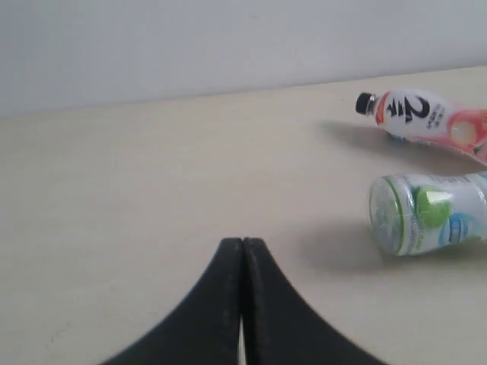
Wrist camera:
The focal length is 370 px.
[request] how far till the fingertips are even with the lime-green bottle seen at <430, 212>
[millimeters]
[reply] About 177 mm.
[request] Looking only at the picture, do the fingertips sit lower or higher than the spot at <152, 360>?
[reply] The fingertips are higher in the picture.
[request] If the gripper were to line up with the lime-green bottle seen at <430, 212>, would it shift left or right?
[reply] From what I can see, right.
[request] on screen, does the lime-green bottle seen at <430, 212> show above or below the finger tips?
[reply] In the picture, the lime-green bottle seen at <430, 212> is above the finger tips.
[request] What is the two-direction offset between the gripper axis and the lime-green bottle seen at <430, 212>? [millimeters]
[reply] You'd move 153 mm right and 74 mm down.
